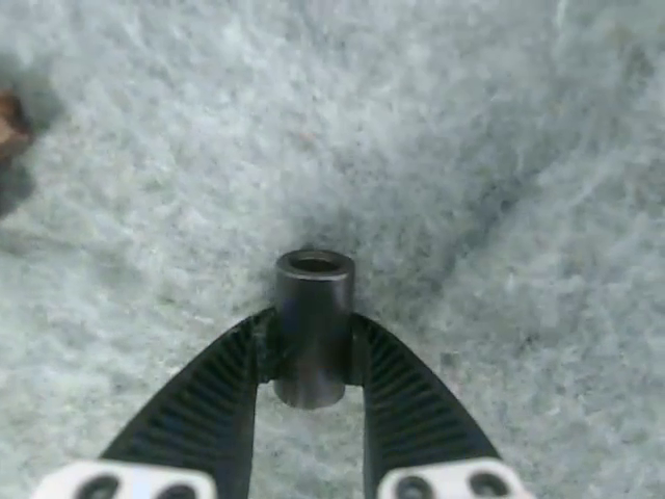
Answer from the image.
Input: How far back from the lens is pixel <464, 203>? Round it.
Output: Approximately 0.11 m
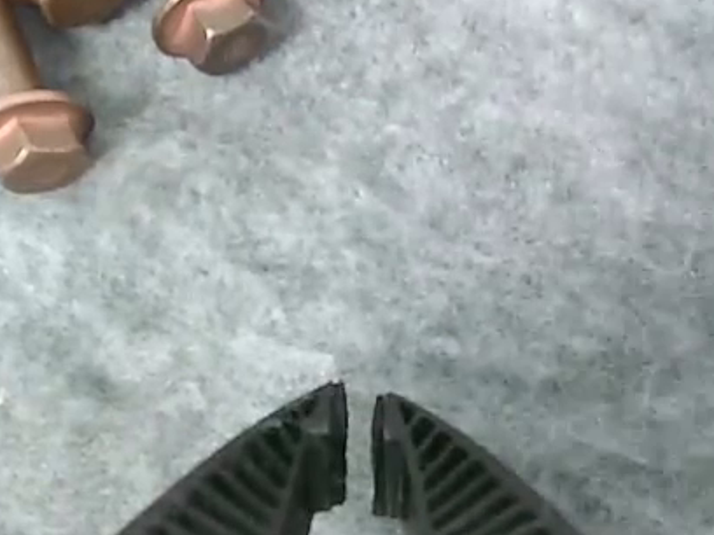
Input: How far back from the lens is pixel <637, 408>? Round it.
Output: Approximately 0.14 m
